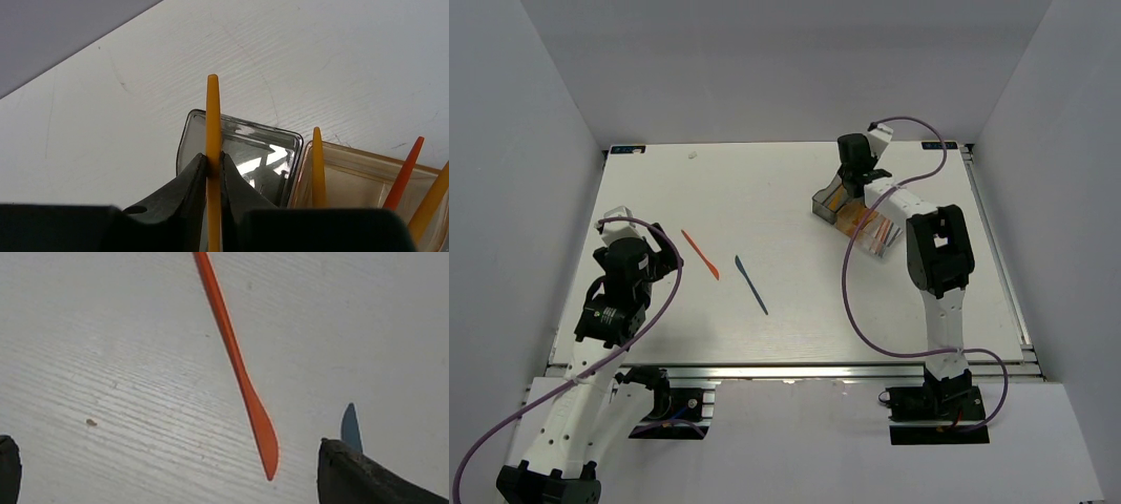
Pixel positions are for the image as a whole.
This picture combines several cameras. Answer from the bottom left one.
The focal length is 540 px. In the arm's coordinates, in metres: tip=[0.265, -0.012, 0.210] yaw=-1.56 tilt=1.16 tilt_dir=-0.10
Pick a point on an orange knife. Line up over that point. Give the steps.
Orange knife: pixel (234, 349)
Where the gripper would land: (97, 497)
Gap right in the picture ~ 0.090 m
Gap up in the picture ~ 0.104 m
Picture right, in the arm's axes = (cos(yaw), sin(yaw)) = (cos(-1.56), sin(-1.56)) = (0.011, -1.000)
Picture up, in the arm's axes = (-sin(yaw), cos(yaw)) = (1.000, 0.011)
Move = gap right * picture right + gap up * picture up = 0.090 * (0.011, -1.000) + 0.104 * (1.000, 0.011) = (0.105, -0.089) m
Goal = tip + move = (0.265, -0.012) + (0.105, -0.089) = (0.370, -0.101) m
Distance to move = sqrt(0.105**2 + (-0.089)**2) = 0.138 m
Lined up to begin with (within 0.02 m)? 0.138 >= 0.02, so no
